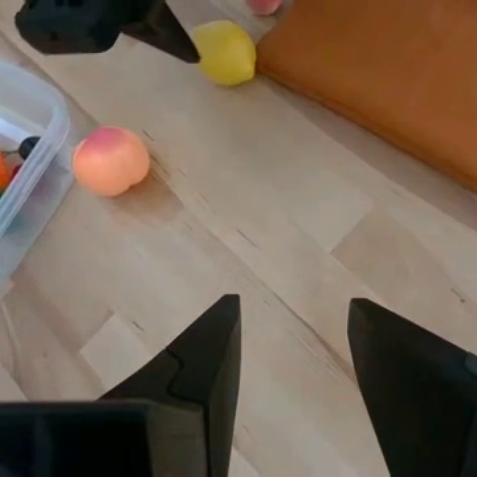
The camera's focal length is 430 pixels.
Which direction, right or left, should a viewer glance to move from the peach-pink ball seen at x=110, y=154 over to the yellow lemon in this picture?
right
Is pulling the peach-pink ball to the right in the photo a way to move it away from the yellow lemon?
no
